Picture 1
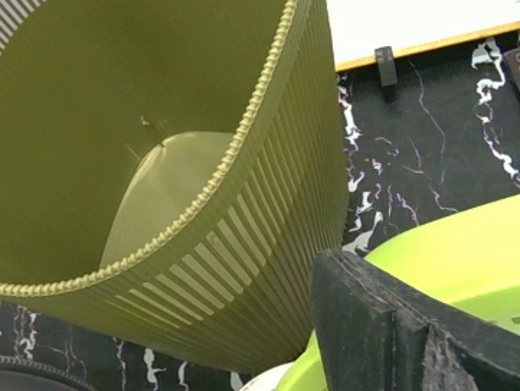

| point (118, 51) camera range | 46.6 cm |
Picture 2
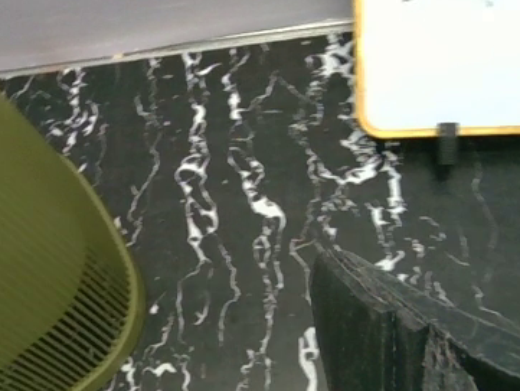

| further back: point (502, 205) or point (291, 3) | point (291, 3) |
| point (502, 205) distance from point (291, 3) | 25.5 cm |
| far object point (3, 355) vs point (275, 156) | point (275, 156) |
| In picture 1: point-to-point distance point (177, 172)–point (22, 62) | 18.7 cm |
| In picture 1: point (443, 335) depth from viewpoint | 9.4 cm |
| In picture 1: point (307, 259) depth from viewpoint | 36.7 cm |
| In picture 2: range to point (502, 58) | 48.9 cm |
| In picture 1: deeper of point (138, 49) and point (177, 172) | point (177, 172) |
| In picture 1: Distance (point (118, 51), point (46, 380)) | 24.4 cm |
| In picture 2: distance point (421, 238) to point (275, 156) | 13.4 cm |
